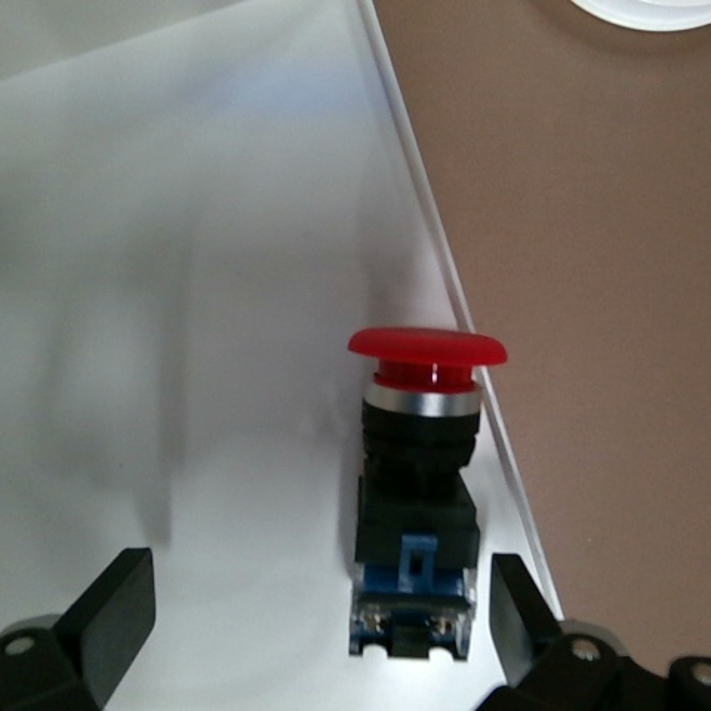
Input: In which lateral direction, left or right, does the button located at column 422, row 489 sit relative to the gripper?
Output: right
